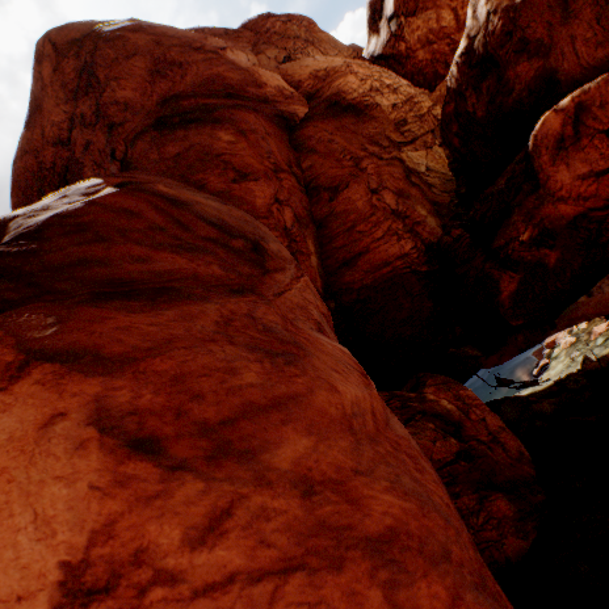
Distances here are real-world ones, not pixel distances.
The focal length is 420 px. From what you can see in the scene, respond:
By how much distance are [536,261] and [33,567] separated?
15.6 meters

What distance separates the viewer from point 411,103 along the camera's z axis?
23.8 metres

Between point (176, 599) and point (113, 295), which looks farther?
point (113, 295)

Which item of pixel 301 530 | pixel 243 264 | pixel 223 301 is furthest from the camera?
pixel 243 264

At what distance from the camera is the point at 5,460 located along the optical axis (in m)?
6.26

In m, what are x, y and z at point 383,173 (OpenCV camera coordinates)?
(3.92, -6.30, 20.31)

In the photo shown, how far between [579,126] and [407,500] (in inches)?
481

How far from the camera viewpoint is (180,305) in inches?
358

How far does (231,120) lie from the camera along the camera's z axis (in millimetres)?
18737

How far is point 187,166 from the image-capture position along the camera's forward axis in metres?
17.9

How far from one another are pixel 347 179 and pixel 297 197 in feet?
8.30

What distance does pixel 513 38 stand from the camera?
47.4 ft

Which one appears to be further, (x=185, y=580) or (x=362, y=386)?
(x=362, y=386)

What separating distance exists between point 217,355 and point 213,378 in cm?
54

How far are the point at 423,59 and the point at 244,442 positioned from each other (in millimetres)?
31544

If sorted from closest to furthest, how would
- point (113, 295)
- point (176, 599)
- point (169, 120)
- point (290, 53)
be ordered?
1. point (176, 599)
2. point (113, 295)
3. point (169, 120)
4. point (290, 53)

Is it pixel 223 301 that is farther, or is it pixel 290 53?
pixel 290 53

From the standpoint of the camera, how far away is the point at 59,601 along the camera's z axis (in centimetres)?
549

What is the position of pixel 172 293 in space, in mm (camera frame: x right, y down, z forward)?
(-2780, -221, 9413)

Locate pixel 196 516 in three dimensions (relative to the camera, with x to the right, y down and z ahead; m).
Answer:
(-1.49, 2.98, 5.98)

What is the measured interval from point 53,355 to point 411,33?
31.6 metres

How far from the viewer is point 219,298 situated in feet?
32.2

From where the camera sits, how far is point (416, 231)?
19586 mm
